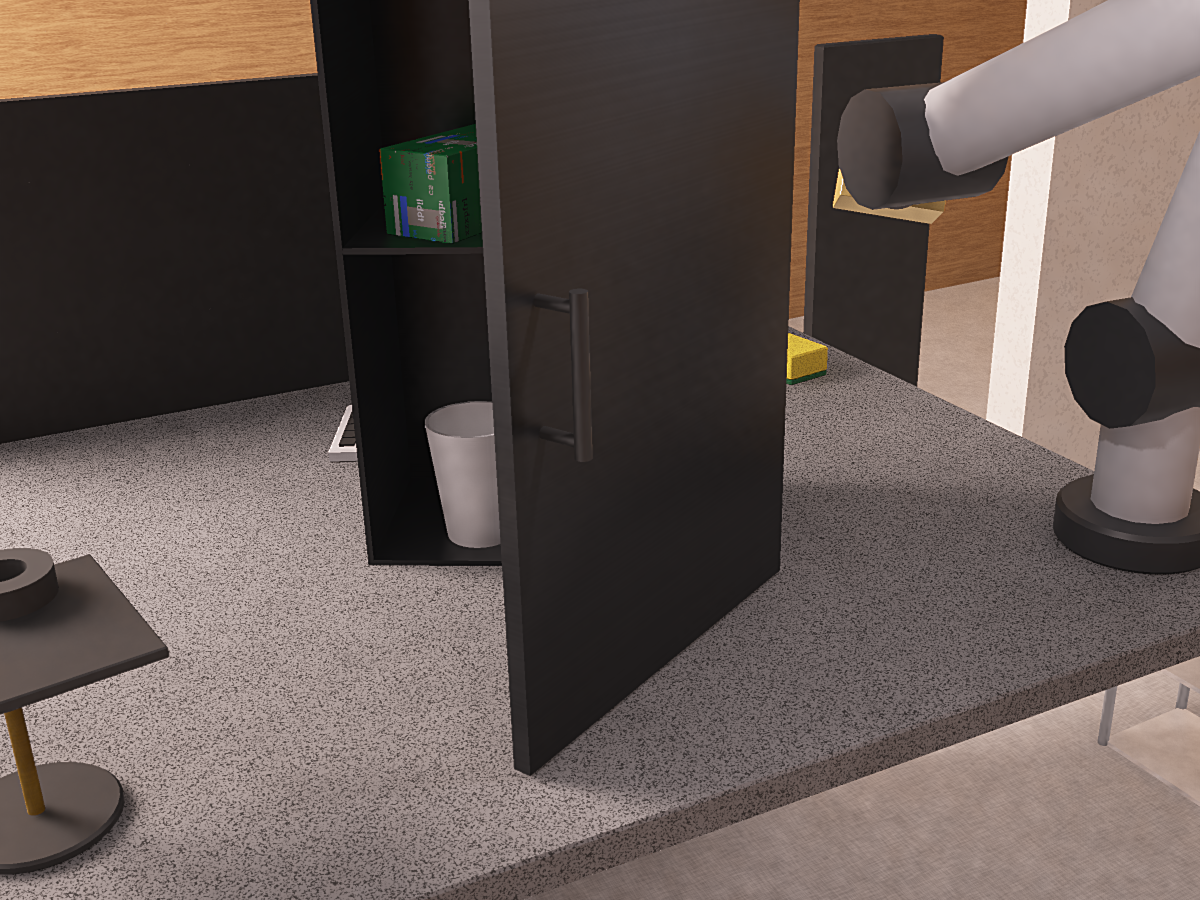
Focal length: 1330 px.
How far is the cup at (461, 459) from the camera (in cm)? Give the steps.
True size: about 12.9 cm
Endpoints: (458, 403), (466, 546)
Apparent size = sqrt((466 - 458)^2 + (546 - 403)^2) = 143 px
Depth = focal length * true size / apparent size = 1330 * 12.9 / 143 = 120.0 cm
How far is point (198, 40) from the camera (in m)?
3.199
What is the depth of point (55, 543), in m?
1.214
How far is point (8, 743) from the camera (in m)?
0.931
